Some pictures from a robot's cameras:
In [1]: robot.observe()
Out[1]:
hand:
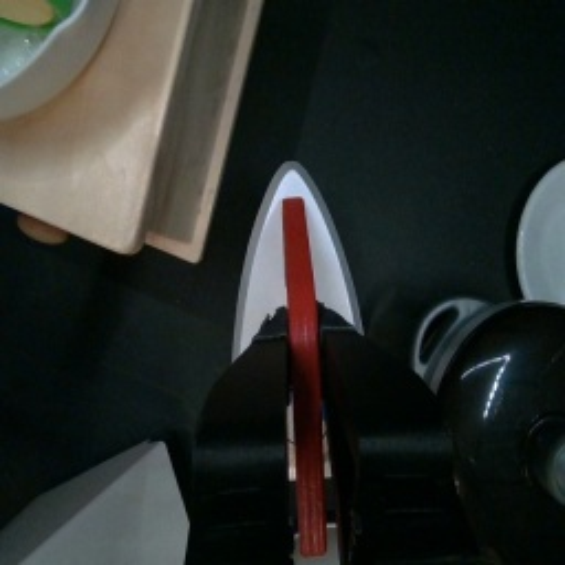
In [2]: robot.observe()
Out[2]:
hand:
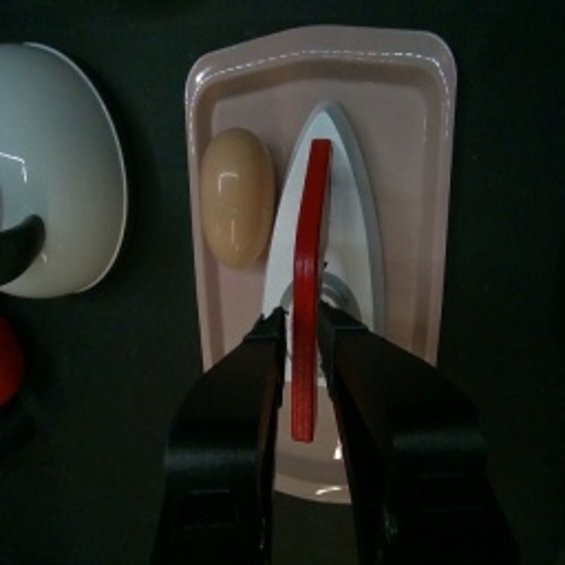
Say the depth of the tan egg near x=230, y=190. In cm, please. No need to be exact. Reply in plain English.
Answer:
Roughly 19cm from the viewpoint.
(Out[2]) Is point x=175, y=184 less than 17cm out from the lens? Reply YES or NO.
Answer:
NO
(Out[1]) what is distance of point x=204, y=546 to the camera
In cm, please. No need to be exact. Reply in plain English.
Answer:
Point x=204, y=546 sits about 6cm away.
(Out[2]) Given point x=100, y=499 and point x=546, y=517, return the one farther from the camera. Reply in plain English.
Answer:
Point x=100, y=499, I'd say.
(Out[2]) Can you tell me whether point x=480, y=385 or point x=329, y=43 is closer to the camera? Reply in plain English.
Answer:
Pretty sure it's point x=329, y=43.
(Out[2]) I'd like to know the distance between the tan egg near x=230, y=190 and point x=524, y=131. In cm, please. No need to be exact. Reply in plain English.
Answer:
That's roughly 16cm.
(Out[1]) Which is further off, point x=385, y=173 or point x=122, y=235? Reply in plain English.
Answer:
I'd go with point x=385, y=173.
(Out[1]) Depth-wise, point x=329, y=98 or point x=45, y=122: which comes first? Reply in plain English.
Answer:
Point x=45, y=122 sits closer.
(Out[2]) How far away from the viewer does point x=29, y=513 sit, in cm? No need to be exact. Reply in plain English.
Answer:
It's about 35cm away.
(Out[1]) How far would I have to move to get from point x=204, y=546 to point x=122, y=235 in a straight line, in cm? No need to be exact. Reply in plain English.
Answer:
Straight line: 10cm.
